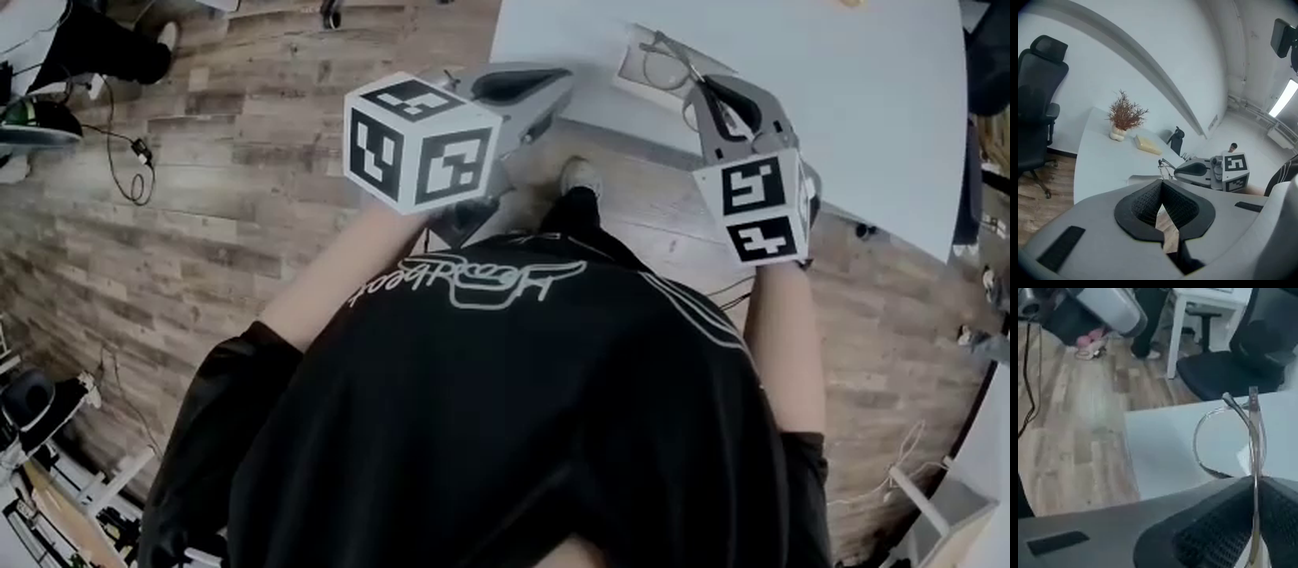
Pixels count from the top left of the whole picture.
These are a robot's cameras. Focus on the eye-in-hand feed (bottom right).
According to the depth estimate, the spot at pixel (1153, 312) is 147.5 cm from the camera.
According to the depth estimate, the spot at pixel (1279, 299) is 79.6 cm from the camera.
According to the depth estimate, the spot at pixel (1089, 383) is 160.9 cm from the camera.
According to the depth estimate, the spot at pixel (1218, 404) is 37.4 cm from the camera.
